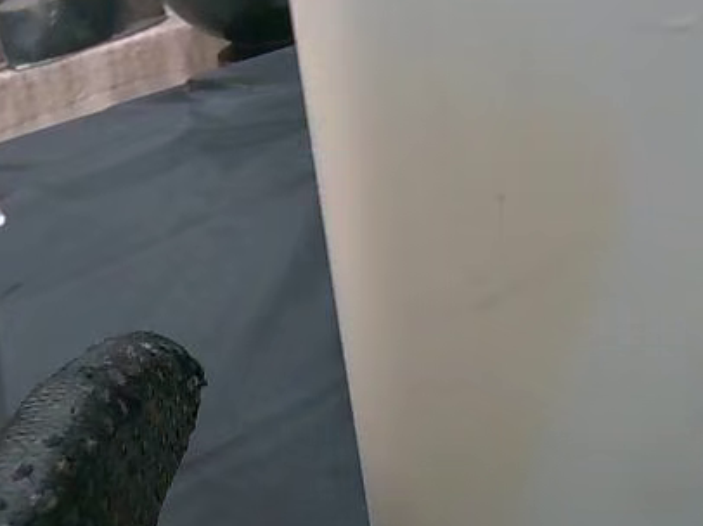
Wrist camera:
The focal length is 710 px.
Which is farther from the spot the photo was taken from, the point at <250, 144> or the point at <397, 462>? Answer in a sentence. As for the point at <250, 144> and the point at <397, 462>, the farther away is the point at <250, 144>.
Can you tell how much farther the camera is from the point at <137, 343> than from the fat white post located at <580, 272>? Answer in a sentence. With the fat white post located at <580, 272> set to zero depth, the point at <137, 343> sits at 32 millimetres.
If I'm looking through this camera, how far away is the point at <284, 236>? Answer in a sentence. In this image, the depth of the point at <284, 236> is roughly 373 millimetres.
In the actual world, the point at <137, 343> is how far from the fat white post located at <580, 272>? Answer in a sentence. A string stretched from the point at <137, 343> to the fat white post located at <580, 272> would measure 58 millimetres.
